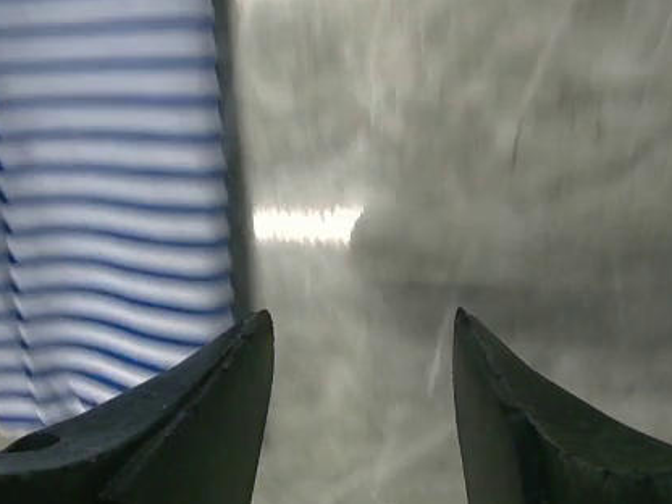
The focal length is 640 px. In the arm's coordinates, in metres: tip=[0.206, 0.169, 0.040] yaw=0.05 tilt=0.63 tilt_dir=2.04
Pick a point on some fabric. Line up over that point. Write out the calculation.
Fabric: pixel (41, 254)
Going straight down, the gripper lands at: (396, 286)
Error right in the picture ≈ -0.119 m
Error up in the picture ≈ 0.001 m
Picture right, in the arm's axes = (cos(yaw), sin(yaw)) = (cos(0.05), sin(0.05)) = (0.999, 0.050)
Picture up, in the arm's axes = (-sin(yaw), cos(yaw)) = (-0.050, 0.999)
Move = error right · picture right + error up · picture up = -0.119 · (0.999, 0.050) + 0.001 · (-0.050, 0.999) = (-0.119, -0.005) m
Target = tip + move = (0.206, 0.169) + (-0.119, -0.005) = (0.087, 0.164) m
Distance to move = √((-0.119)² + (-0.005)²) = 0.119 m
Already lined up (within 0.02 m)? 0.119 ≥ 0.02, so no
